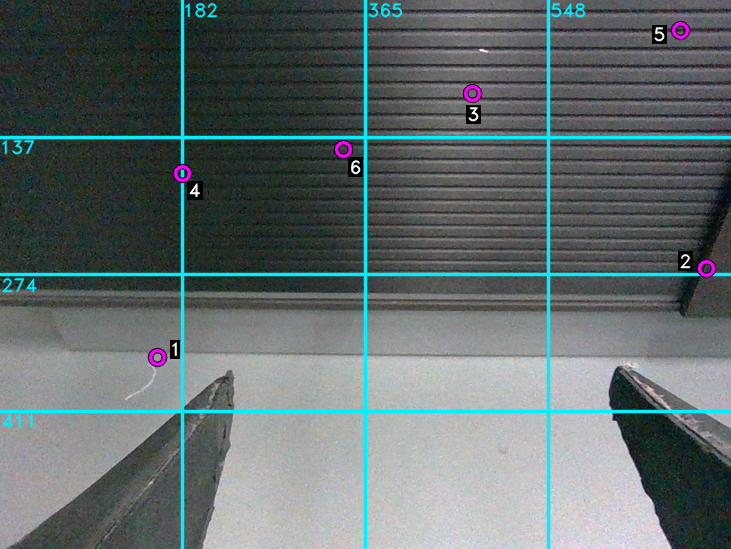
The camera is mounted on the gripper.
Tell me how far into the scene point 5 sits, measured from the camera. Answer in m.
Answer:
About 0.629 meters
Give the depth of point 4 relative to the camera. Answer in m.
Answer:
About 0.740 meters
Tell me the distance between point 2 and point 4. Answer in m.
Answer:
About 0.893 meters
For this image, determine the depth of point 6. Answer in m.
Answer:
About 0.719 meters
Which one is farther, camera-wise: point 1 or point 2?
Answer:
Point 1
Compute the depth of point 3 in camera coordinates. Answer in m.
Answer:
About 0.674 meters
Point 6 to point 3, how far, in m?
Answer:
About 0.210 meters
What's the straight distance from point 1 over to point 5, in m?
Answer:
About 1.060 meters
